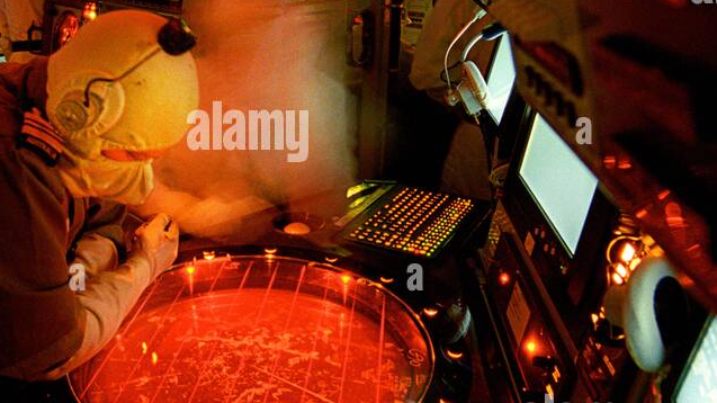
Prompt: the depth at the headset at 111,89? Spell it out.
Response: one hundred thirty-six centimetres

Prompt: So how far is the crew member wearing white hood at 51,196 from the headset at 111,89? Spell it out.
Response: twenty-three centimetres

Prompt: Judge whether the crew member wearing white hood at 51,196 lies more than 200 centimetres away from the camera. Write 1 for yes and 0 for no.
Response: 0

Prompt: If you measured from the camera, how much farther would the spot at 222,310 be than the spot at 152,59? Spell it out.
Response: twenty-one centimetres

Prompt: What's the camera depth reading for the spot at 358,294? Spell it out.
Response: one hundred fifty-one centimetres

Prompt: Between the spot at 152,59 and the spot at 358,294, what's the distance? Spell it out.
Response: sixty centimetres

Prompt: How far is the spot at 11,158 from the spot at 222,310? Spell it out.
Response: fifty-two centimetres

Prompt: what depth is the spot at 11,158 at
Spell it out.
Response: one hundred thirty-nine centimetres

